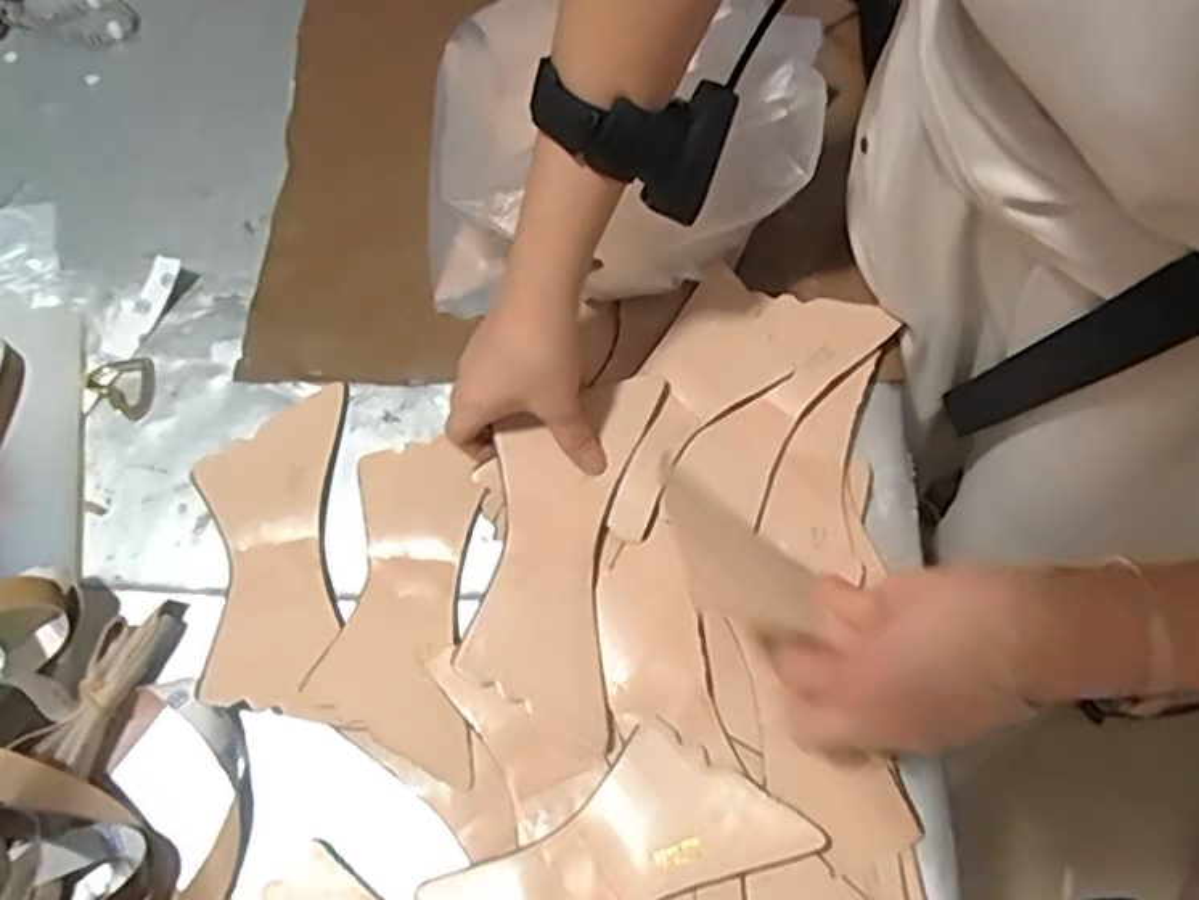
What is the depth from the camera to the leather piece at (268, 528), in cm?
57.1
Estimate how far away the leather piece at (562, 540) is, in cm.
55.6
